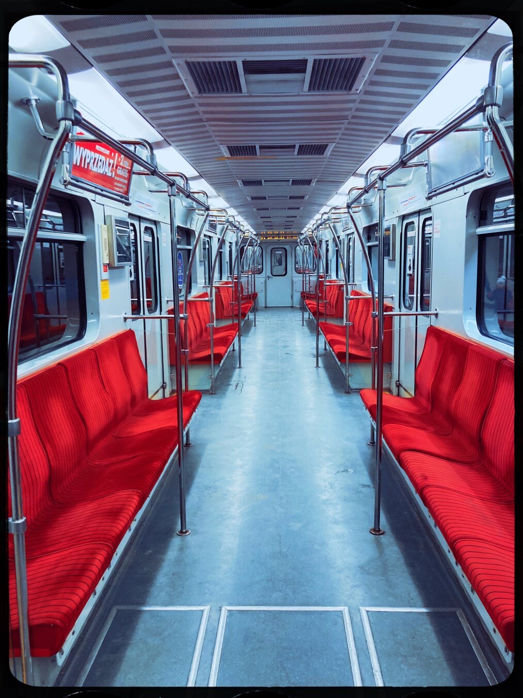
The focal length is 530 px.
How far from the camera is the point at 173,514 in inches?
131

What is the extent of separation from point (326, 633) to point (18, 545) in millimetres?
1343

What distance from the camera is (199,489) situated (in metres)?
3.71

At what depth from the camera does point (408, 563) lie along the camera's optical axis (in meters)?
2.74

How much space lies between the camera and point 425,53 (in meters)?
2.20

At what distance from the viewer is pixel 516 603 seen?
1.28 metres

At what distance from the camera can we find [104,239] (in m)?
4.18

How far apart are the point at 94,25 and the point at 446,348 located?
10.2ft

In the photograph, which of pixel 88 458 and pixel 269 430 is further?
pixel 269 430

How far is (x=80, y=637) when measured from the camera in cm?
217

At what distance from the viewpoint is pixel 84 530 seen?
7.39 feet

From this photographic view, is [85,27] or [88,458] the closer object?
[85,27]

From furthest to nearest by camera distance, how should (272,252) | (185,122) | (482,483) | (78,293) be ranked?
1. (272,252)
2. (78,293)
3. (185,122)
4. (482,483)

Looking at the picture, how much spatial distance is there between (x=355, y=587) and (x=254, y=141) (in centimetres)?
304

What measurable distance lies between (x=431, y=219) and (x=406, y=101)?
2.40m

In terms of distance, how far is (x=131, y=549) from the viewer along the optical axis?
292 cm

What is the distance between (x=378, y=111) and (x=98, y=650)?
308 cm

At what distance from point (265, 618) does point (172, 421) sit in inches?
69.7

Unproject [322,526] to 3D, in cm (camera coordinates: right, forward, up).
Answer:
(37, 316, -105)

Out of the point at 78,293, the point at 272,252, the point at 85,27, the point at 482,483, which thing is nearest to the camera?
the point at 85,27

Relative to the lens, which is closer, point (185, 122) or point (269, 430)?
point (185, 122)

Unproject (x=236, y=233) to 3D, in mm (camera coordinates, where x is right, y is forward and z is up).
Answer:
(-371, 7965, 1730)

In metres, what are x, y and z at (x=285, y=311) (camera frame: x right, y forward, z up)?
(0.79, 17.67, 1.24)
